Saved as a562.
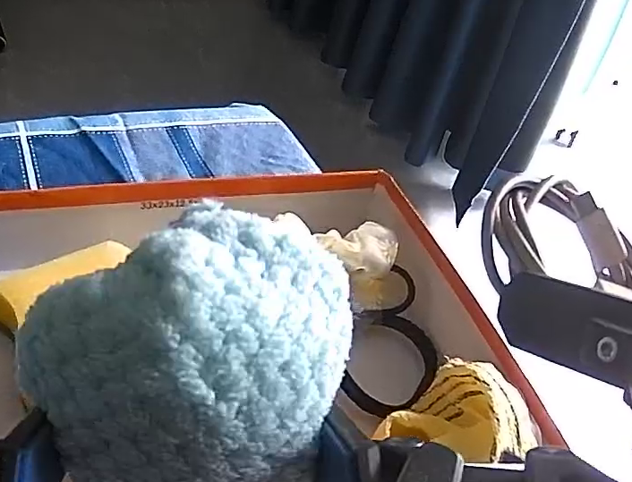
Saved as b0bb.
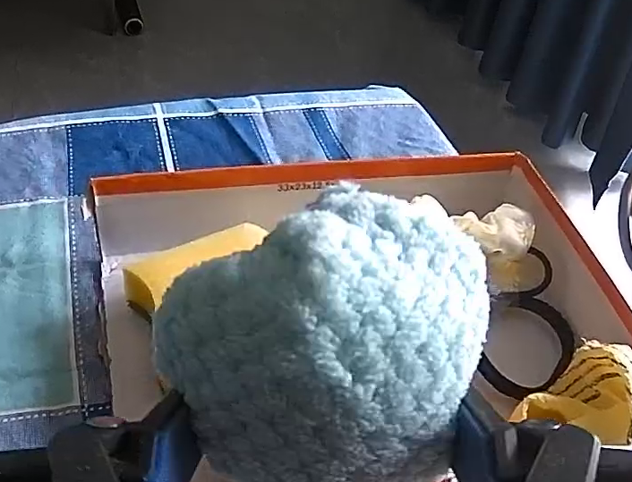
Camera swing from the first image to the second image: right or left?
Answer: left
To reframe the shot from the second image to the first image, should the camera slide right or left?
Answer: right
